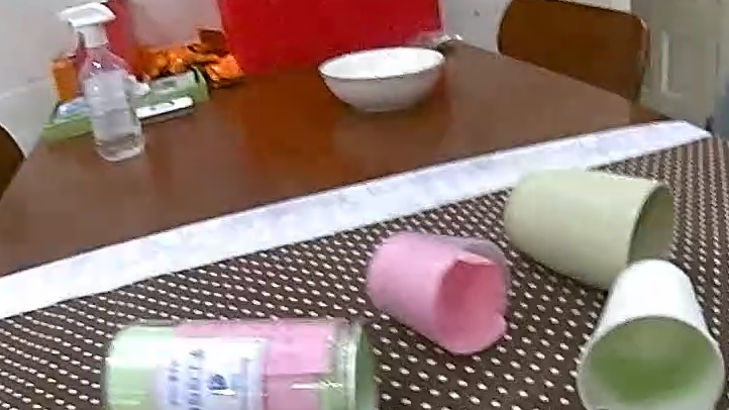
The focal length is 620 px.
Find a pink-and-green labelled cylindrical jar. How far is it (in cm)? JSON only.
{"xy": [243, 384], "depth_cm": 28.1}
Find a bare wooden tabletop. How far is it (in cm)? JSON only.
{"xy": [271, 158], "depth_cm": 70.4}
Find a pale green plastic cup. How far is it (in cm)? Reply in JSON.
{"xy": [588, 223], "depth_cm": 37.0}
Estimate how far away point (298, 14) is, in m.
1.07
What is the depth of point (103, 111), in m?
0.77
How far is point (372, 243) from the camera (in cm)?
49.6
